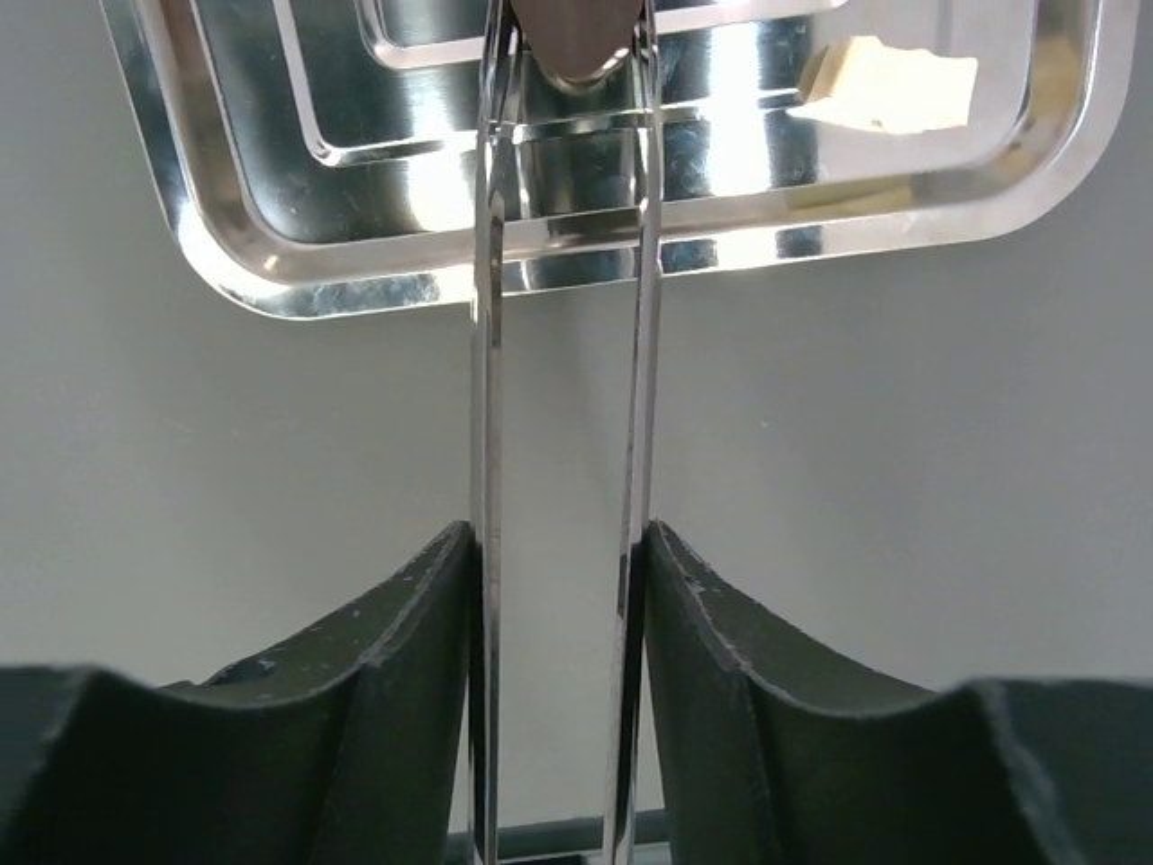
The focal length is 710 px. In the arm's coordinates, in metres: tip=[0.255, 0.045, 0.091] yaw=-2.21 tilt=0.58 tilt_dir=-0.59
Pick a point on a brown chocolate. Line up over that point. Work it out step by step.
Brown chocolate: pixel (573, 35)
Where the gripper would land: (570, 427)
Gap right in the image ≈ 0.001 m
Gap up in the image ≈ 0.106 m
Image right, in the arm's axes = (cos(yaw), sin(yaw)) = (cos(-2.21), sin(-2.21)) = (-0.597, -0.803)
Image up, in the arm's axes = (-sin(yaw), cos(yaw)) = (0.803, -0.597)
Move = gap right · image right + gap up · image up = 0.001 · (-0.597, -0.803) + 0.106 · (0.803, -0.597) = (0.085, -0.064) m
Goal = tip + move = (0.255, 0.045) + (0.085, -0.064) = (0.340, -0.019) m
Length of the move = √(0.085² + (-0.064)²) = 0.106 m
Already lined up (within 0.02 m)? 0.106 ≥ 0.02, so no
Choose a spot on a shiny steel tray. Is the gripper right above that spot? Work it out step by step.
Shiny steel tray: pixel (307, 125)
Where the gripper would land: (570, 427)
Gap right in the image ≈ -0.074 m
Gap up in the image ≈ 0.088 m
Image right, in the arm's axes = (cos(yaw), sin(yaw)) = (cos(-2.21), sin(-2.21)) = (-0.597, -0.803)
Image up, in the arm's axes = (-sin(yaw), cos(yaw)) = (0.803, -0.597)
Move = gap right · image right + gap up · image up = -0.074 · (-0.597, -0.803) + 0.088 · (0.803, -0.597) = (0.115, 0.007) m
Goal = tip + move = (0.255, 0.045) + (0.115, 0.007) = (0.370, 0.052) m
Length of the move = √(0.115² + 0.007²) = 0.115 m
Lined up (within 0.02 m)? 0.115 ≥ 0.02, so no
